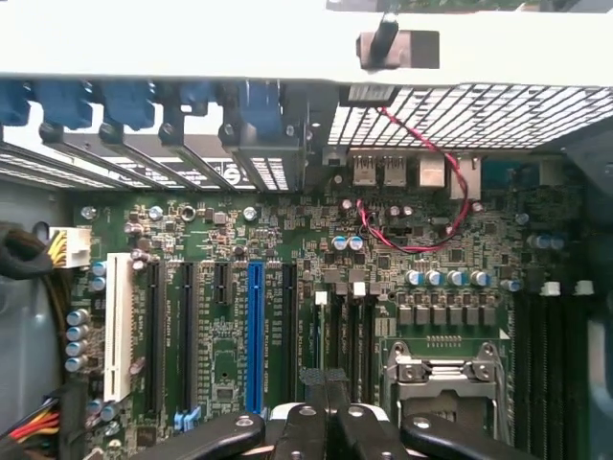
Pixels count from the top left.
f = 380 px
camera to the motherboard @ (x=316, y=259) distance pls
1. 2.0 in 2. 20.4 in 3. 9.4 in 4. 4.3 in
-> 3. 9.4 in
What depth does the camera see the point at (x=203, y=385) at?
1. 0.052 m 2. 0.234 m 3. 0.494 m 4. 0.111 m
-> 2. 0.234 m
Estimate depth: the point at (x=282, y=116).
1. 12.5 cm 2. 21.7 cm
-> 1. 12.5 cm
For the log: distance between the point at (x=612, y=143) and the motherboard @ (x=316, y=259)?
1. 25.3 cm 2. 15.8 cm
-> 2. 15.8 cm
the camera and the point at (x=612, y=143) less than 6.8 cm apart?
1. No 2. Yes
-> 1. No
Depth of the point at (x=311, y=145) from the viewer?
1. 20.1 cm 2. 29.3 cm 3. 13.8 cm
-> 1. 20.1 cm
